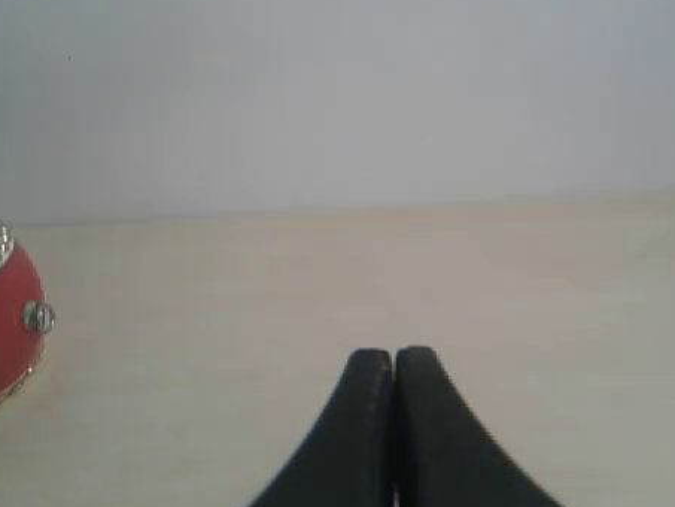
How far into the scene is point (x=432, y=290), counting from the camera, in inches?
22.3 inches.
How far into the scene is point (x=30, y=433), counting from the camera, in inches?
18.5 inches.
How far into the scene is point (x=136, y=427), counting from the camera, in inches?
18.4 inches.
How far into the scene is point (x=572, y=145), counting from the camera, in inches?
25.2 inches.
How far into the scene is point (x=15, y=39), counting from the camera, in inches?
22.5 inches.
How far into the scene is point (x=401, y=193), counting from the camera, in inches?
26.3 inches.
